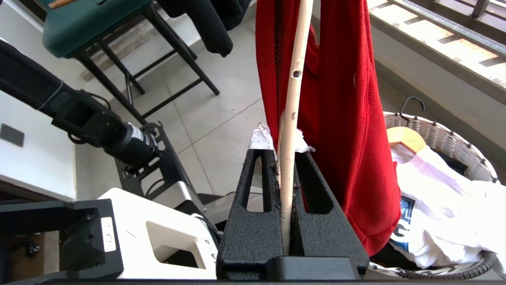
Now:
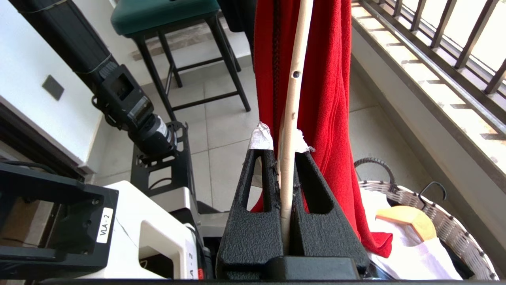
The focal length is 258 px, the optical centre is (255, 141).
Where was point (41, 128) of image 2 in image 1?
[15, 179]
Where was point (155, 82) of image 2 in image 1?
[117, 97]
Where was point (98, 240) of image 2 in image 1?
[106, 249]
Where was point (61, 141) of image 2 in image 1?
[42, 185]
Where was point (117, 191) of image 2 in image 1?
[109, 200]
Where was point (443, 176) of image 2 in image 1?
[417, 92]
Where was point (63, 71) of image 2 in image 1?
[18, 114]
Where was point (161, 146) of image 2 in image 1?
[141, 151]
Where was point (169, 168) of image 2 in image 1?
[157, 169]
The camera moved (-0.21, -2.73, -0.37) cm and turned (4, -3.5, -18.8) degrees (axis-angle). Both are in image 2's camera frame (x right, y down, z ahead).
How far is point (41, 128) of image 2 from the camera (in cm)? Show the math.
In image 1: (15, 179)
Lens distortion: small
Without the rotation = (15, 179) rotated by (-4, 3.5, 18.8) degrees = (40, 121)
Shift in y = 121 - 128 = -7 px, too small to triangulate
Depth by eye ≈ 105.0 cm
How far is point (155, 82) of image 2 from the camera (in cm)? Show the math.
In image 1: (117, 97)
Lens distortion: small
Without the rotation = (117, 97) rotated by (-4, 3.5, 18.8) degrees = (156, 78)
Shift in y = 78 - 82 = -4 px, too small to triangulate
Depth by eye ≈ 119.4 cm
